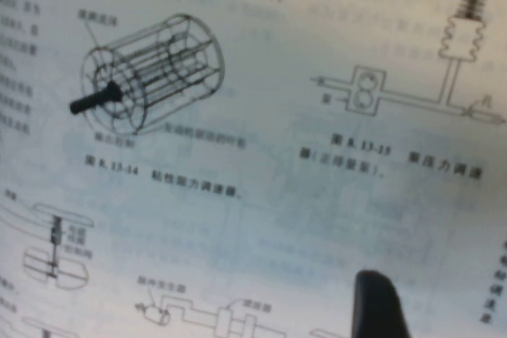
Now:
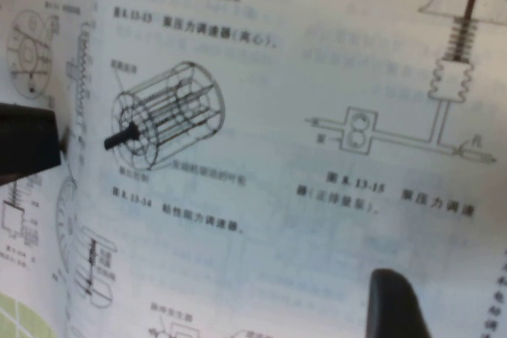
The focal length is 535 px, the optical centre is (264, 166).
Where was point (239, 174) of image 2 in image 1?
[239, 137]
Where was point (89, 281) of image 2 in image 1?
[53, 263]
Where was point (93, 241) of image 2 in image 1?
[56, 218]
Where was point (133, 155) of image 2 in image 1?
[113, 118]
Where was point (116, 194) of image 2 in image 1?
[90, 163]
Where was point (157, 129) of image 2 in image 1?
[144, 89]
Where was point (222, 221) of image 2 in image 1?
[219, 187]
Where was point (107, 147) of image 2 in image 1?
[75, 110]
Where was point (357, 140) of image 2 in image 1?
[363, 100]
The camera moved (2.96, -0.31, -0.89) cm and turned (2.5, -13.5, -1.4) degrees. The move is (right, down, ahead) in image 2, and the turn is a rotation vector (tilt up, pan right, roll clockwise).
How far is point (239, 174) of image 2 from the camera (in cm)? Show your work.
Same point in image 1: (239, 137)
Lens distortion: small
Without the rotation = (239, 137) rotated by (-2.5, 13.5, 1.4) degrees = (367, 161)
Disparity in x = 367 − 239 = 128 px
Pixels from centre = 367 − 264 = 103 px
Depth = (focal length × move right − pixels from centre × move ahead) ÷ disparity = (535 × 2.96 − 103 × (-0.89)) ÷ 128 = (1583.6 − (-91.67)) ÷ 128 = 1675.27 ÷ 128 = 13.1 cm
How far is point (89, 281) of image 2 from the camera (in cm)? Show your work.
Same point in image 1: (53, 263)
Lens distortion: small
Without the rotation = (53, 263) rotated by (-2.5, 13.5, 1.4) degrees = (185, 277)
Disparity in x = 185 − 89 = 96 px
Pixels from centre = 185 − 264 = -79 px
Depth = (focal length × move right − pixels from centre × move ahead) ÷ disparity = (535 × 2.96 − (-79) × (-0.89)) ÷ 96 = (1583.6 − 70.31) ÷ 96 = 1513.29 ÷ 96 = 15.8 cm
